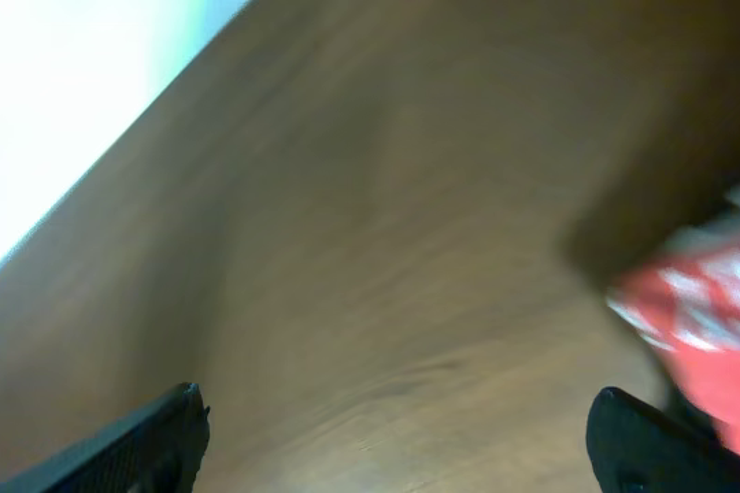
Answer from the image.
[request] how far is the red cloth seen at (732, 307) away from the gripper tips
[reply] Around 0.247 m.
